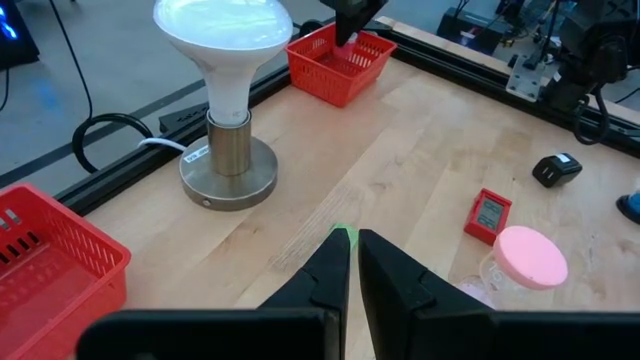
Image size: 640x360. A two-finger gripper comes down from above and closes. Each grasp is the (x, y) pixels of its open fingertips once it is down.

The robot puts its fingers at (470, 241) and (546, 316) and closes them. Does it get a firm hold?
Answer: Yes

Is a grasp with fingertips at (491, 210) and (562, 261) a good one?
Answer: No

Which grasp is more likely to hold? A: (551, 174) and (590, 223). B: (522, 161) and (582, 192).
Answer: B

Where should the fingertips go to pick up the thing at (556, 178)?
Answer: [[518, 157], [588, 192]]

